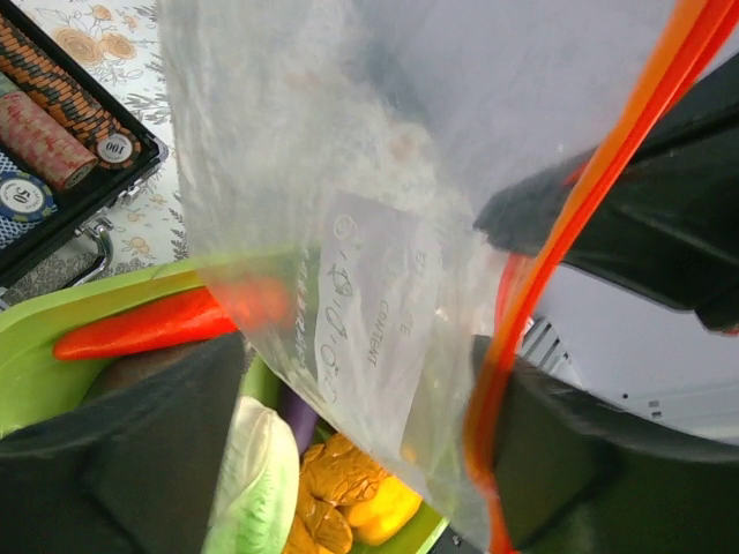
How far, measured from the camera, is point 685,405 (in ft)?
1.526

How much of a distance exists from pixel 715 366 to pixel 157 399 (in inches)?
33.74

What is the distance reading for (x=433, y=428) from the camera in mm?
147

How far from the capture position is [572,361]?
0.866 metres

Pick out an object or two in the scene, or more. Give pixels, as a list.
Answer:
- bag (356, 231)
- zipper (587, 196)

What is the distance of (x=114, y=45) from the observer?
19.05 inches

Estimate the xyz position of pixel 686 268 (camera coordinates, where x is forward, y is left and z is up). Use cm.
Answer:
(16.4, -10.5, 0.3)

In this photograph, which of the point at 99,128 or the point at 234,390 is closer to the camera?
the point at 234,390

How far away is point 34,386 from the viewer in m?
0.318

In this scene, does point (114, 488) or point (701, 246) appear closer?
point (114, 488)

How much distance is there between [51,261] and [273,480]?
0.772 feet

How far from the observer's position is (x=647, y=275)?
16.3cm

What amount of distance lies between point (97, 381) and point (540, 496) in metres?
0.318

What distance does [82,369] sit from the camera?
0.336 m

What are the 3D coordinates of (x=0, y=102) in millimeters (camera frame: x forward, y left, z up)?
(346, 262, 124)

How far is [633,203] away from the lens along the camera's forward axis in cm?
14.4

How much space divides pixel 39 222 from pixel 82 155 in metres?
0.059

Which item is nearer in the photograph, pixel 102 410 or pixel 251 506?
pixel 102 410
